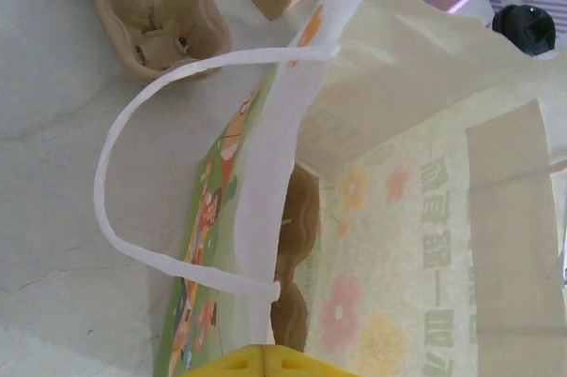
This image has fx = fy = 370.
<question>Looking across the image horizontally, which side of the gripper fingers is the brown pulp cup carrier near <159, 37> on?</question>
<answer>left</answer>
<question>Is the claw hovering to the left of the bag near <434, 159>?</question>
<answer>Yes.</answer>
<question>Would carrying the brown pulp cup carrier to the white handle move it farther from the camera or closer to the camera?</question>
<answer>closer</answer>
<question>Keeping the white handle where it is, which way must the bag near <434, 159> be moved to reach it, right or left?</question>
<answer>left</answer>
<question>With respect to the camera, is the bag near <434, 159> moved farther or closer when it's brought to the brown pulp cup carrier?</question>
<answer>farther</answer>
<question>relative to the brown pulp cup carrier, is the bag near <434, 159> down or up in the photo</question>
<answer>down</answer>
